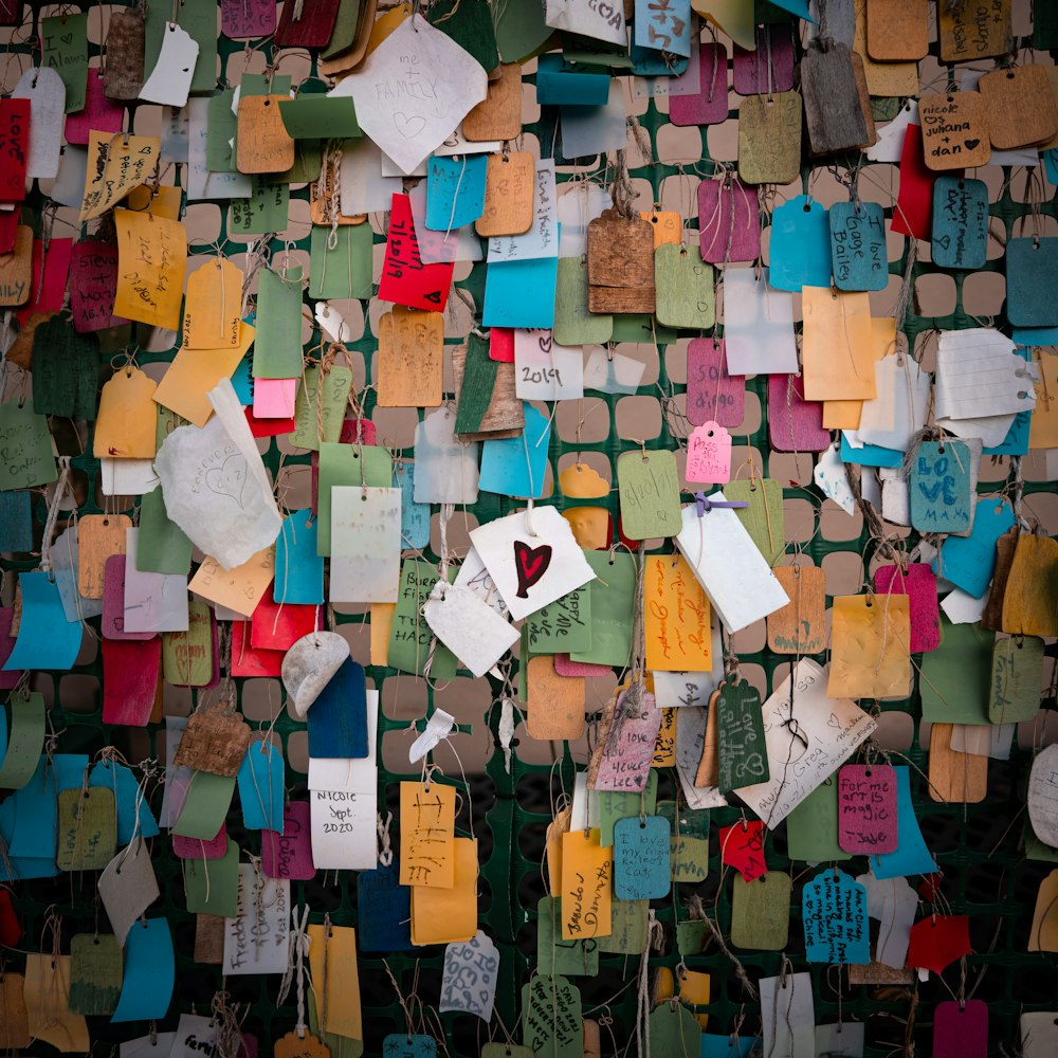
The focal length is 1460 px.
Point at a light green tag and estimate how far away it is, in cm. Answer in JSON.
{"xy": [278, 325], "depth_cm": 104.3}
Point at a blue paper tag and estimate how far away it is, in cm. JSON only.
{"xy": [905, 837], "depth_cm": 105.1}
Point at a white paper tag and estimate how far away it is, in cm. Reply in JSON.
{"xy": [803, 741], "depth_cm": 104.7}
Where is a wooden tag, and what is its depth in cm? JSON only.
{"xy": [620, 263], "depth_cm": 102.1}
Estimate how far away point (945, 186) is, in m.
1.016
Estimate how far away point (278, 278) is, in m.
1.044
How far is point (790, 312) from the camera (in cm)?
102.6
